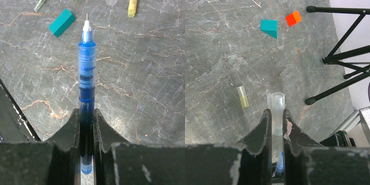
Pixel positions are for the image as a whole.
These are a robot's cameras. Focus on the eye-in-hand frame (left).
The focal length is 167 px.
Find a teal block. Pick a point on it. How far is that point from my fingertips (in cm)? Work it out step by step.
Where the fingertips would meet: pixel (87, 111), depth ≈ 15.0 cm
Teal block: pixel (62, 23), depth ≈ 29.9 cm
Ahead = object depth − fingertip depth = 29.9 − 15.0 = 14.9 cm
Right of the fingertips ≈ -4.7 cm
Down from the fingertips ≈ -14.3 cm
Total distance = √(ahead² + right² + down²) = √(14.9² + (-4.7)² + (-14.3)²) = 21.2 cm
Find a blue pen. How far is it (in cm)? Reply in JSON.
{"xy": [86, 65], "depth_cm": 8.6}
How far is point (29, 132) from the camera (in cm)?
28.3
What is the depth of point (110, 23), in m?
0.263
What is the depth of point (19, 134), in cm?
29.2
